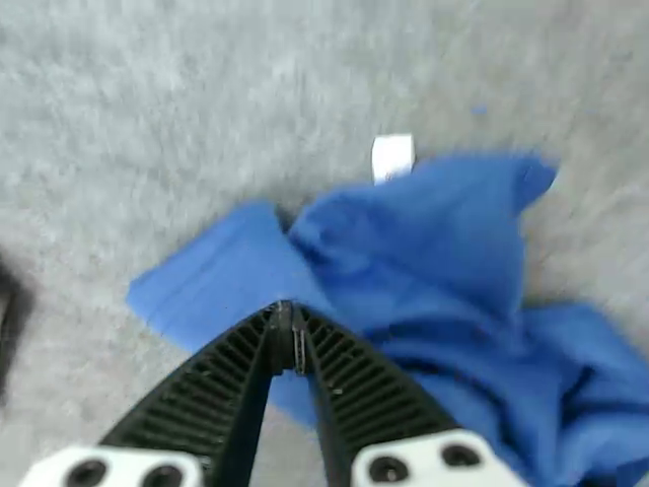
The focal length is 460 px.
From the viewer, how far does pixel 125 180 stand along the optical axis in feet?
0.542

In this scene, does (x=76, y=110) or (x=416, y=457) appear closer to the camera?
(x=416, y=457)

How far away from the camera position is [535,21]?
0.485ft

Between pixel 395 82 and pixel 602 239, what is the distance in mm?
102

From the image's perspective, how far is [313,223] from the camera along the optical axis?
0.157m

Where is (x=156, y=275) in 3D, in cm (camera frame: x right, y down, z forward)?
(-5.6, 1.3, 16.5)

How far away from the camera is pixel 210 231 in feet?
0.540

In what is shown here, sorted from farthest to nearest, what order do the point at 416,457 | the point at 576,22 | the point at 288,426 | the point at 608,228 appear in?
the point at 288,426 → the point at 608,228 → the point at 576,22 → the point at 416,457

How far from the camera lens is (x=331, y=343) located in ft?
0.363

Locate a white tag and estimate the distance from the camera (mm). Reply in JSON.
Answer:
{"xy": [392, 156], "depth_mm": 162}

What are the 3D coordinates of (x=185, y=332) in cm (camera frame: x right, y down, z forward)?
(-4.4, 3.2, 15.8)

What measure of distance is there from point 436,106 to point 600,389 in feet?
0.396

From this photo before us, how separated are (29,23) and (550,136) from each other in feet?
0.577

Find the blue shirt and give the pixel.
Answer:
(436, 255)

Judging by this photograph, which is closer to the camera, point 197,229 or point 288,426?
point 197,229

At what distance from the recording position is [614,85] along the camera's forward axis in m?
0.156

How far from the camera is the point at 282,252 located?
15.2 cm

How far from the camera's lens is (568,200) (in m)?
0.172

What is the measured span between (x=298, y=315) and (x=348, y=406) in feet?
0.125
